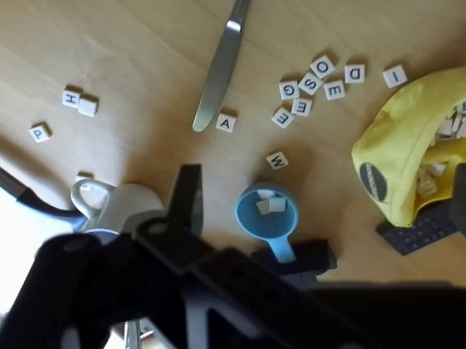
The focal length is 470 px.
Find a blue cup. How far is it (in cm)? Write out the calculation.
Location: (268, 227)
Edge pixels: (258, 238), (292, 200)
Size in pixels = √((292 - 258)² + (238 - 200)²) = 51 px
Physical size ≈ 5.9 cm
Distance from the camera = focal length · physical size / size in pixels = 470 · 5.9 / 51 = 54.4 cm
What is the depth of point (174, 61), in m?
0.488
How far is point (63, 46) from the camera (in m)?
0.500
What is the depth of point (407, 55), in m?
0.449
